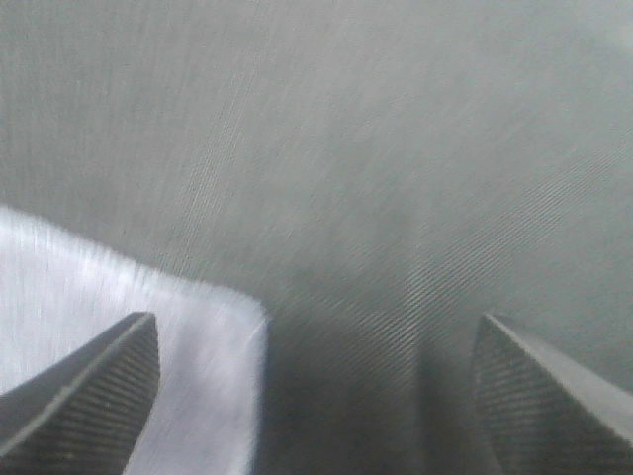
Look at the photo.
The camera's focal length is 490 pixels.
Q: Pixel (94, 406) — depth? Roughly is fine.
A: 9 cm
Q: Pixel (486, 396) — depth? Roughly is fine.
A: 11 cm
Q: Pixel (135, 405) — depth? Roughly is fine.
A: 10 cm
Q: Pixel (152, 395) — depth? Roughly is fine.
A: 12 cm
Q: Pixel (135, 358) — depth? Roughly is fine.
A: 10 cm
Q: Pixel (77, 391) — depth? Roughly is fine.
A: 8 cm
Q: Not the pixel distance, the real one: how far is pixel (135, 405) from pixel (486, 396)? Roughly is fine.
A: 8 cm
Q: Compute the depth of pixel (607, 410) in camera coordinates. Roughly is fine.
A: 8 cm
